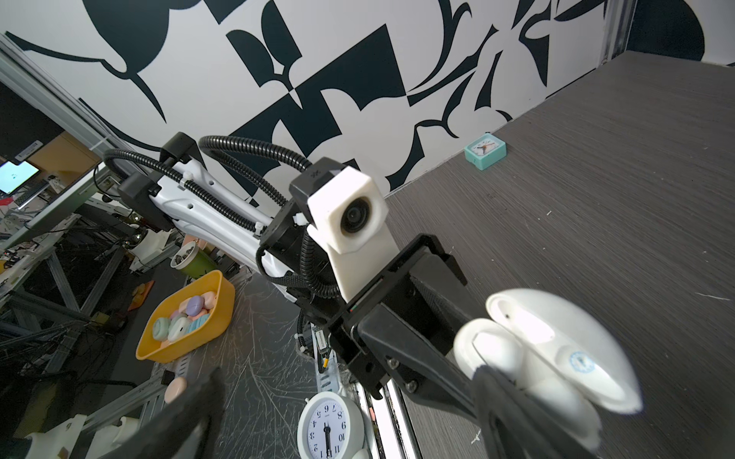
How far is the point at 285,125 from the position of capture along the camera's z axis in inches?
21.67

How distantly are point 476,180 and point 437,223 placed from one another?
0.403 feet

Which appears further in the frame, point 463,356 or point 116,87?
point 116,87

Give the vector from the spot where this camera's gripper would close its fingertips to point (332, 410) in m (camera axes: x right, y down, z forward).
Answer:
(-0.026, 0.188, 0.272)

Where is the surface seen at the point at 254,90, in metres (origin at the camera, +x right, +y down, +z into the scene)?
(-0.186, -0.258, 0.498)

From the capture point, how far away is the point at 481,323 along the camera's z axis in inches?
4.03

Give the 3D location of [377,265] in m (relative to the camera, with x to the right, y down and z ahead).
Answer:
(0.018, 0.022, 0.177)

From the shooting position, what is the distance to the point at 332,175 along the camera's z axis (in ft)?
0.429

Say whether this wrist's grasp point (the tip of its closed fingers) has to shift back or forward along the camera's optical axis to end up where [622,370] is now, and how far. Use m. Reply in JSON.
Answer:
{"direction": "back", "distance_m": 0.018}

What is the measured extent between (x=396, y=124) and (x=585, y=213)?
393 millimetres

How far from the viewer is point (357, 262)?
165 millimetres

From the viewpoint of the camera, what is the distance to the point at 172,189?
0.296 meters

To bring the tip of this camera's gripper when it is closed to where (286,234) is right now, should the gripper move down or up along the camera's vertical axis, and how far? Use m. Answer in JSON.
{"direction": "up", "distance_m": 0.049}

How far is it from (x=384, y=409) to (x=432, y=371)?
0.310 m

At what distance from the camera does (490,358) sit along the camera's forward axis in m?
0.093

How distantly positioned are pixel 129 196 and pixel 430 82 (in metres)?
0.577

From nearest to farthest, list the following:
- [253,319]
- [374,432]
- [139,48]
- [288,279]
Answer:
1. [288,279]
2. [374,432]
3. [139,48]
4. [253,319]

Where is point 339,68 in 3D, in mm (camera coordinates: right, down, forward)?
(-23, -305, 510)

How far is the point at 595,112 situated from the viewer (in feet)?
1.646

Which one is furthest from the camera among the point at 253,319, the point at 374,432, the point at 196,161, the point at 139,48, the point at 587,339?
the point at 253,319

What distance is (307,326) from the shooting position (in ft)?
1.640

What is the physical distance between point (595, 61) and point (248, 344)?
102.4 centimetres

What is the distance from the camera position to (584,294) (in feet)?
1.118

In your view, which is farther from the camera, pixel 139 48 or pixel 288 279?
pixel 139 48

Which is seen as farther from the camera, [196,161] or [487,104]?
[487,104]

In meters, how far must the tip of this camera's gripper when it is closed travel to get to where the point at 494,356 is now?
0.053

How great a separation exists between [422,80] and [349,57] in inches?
6.67
